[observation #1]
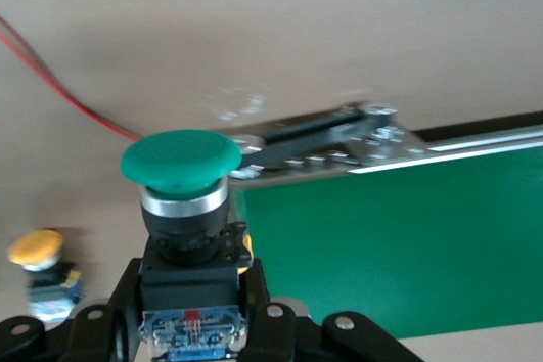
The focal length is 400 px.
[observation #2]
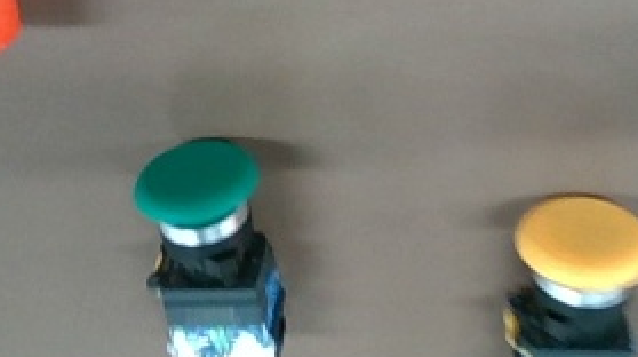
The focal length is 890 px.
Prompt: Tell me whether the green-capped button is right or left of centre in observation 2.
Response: left

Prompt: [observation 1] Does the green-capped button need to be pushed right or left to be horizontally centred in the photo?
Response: right

